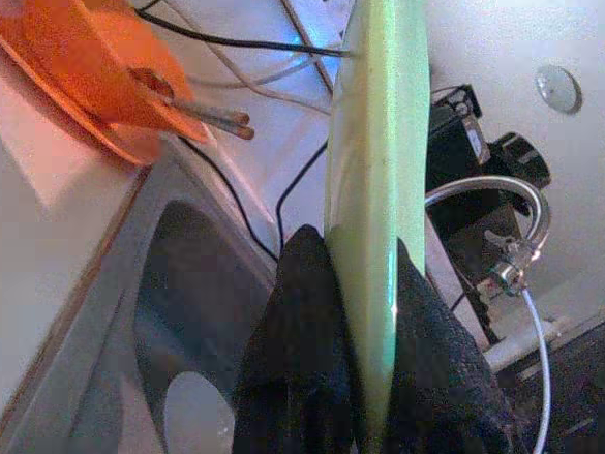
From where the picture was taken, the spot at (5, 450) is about 12.4 cm away.
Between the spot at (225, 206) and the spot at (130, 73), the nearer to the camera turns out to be the spot at (130, 73).
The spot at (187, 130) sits 29.9 cm from the camera.
